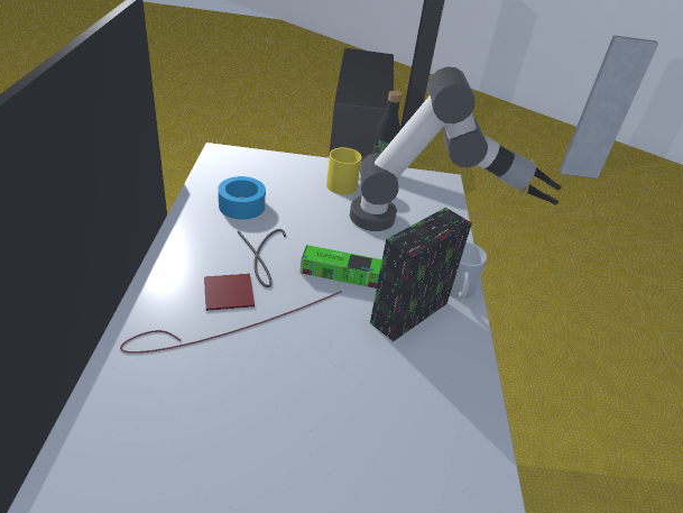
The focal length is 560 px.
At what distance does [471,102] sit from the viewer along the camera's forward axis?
1.114m

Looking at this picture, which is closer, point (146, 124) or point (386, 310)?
point (386, 310)

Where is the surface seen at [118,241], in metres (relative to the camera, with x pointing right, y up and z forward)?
(-0.539, 0.035, 1.361)

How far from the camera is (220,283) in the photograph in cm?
111.0

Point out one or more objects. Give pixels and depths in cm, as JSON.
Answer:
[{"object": "mug", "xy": [343, 173], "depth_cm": 137.4}, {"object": "box", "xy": [418, 272], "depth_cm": 96.0}]

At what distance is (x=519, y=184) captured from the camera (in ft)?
4.149

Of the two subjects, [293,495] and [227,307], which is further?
[227,307]

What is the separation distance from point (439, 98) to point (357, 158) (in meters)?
0.350

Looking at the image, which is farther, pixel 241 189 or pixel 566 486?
pixel 566 486

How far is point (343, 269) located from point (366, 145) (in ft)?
5.051

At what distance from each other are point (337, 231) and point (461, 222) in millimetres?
362

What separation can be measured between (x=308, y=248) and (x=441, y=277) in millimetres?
287

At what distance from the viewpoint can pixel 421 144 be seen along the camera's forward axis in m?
1.188

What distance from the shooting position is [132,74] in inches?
52.23

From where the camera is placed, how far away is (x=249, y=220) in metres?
1.289

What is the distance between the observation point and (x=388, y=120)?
4.547 feet

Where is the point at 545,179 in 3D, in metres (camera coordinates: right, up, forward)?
(0.473, 0.179, 1.301)

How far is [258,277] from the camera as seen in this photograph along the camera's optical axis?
113.3 centimetres
